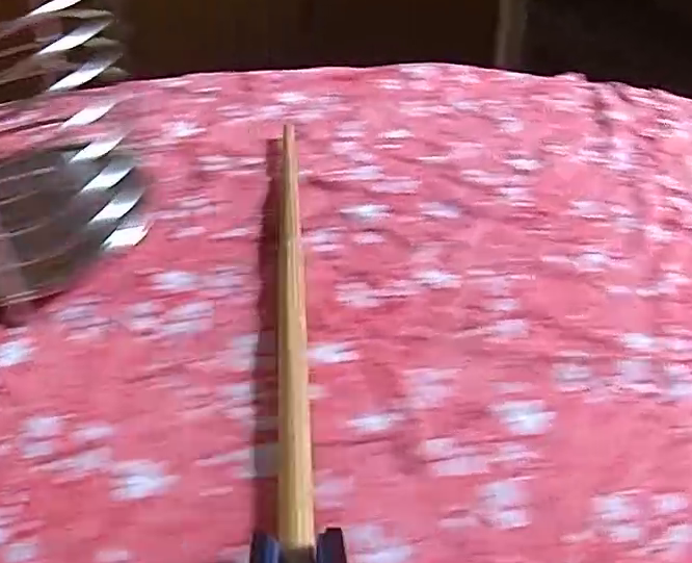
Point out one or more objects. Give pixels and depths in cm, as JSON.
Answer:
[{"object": "cloth", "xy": [664, 446], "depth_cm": 14.8}]

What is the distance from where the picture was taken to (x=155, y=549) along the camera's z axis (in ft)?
0.40

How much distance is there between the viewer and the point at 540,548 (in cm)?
12.6

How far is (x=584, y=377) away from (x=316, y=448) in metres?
0.08

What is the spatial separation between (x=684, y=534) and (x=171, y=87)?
27.6 centimetres

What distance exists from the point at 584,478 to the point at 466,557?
0.04 meters

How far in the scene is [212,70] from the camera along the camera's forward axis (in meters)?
1.32

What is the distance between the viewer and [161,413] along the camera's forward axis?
5.91 inches

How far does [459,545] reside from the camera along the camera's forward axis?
12.7 centimetres

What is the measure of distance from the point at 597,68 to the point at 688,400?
916 mm

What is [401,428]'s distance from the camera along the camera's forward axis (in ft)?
0.49

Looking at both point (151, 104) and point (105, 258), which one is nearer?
point (105, 258)

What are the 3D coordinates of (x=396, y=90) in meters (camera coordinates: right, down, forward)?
(0.025, -0.091, 0.294)

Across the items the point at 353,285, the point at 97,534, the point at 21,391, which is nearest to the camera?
the point at 97,534

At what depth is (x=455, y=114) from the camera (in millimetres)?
279

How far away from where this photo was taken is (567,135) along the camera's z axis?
27.4cm

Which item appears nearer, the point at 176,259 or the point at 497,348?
the point at 497,348

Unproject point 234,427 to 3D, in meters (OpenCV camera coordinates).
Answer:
(-0.027, 0.034, 0.148)
